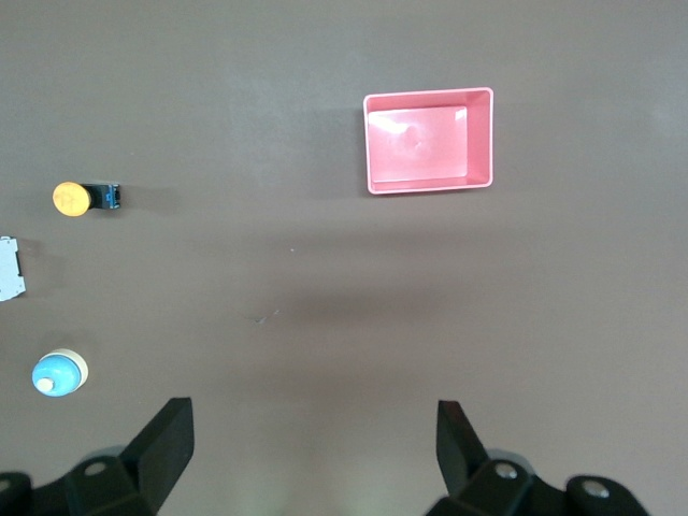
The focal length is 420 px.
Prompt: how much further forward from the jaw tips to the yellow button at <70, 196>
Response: About 31.5 cm

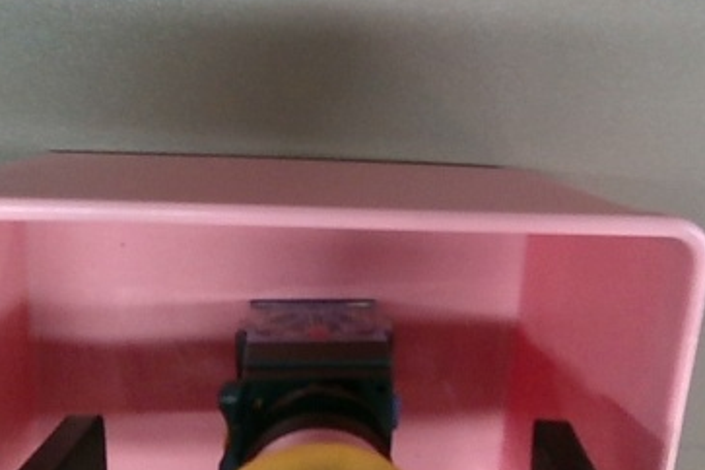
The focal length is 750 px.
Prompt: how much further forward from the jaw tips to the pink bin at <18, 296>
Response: About 1.7 cm

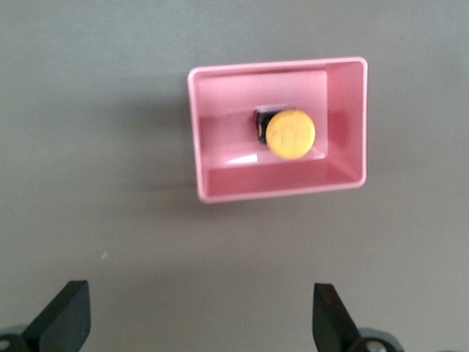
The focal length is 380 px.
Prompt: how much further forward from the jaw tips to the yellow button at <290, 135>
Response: About 14.2 cm

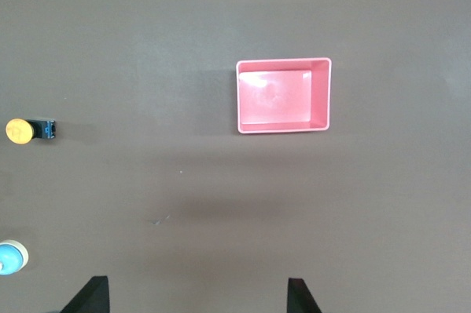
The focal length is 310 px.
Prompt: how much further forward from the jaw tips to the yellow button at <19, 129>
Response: About 31.2 cm

